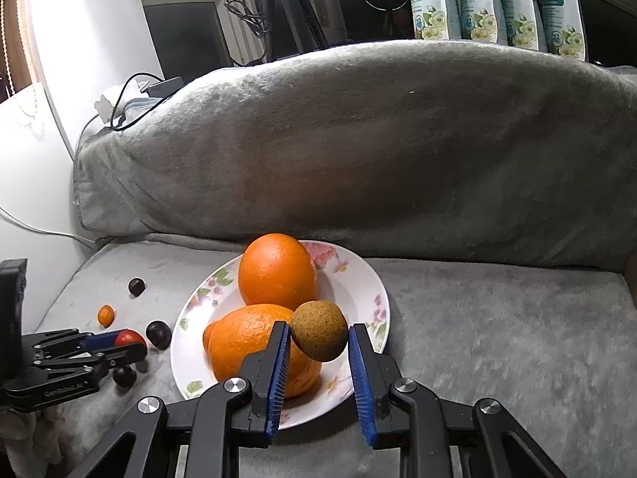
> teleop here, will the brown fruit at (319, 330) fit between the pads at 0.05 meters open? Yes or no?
Yes
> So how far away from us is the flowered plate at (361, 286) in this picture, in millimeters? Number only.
225
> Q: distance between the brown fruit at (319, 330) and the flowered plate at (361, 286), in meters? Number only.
0.118
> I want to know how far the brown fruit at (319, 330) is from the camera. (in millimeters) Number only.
113
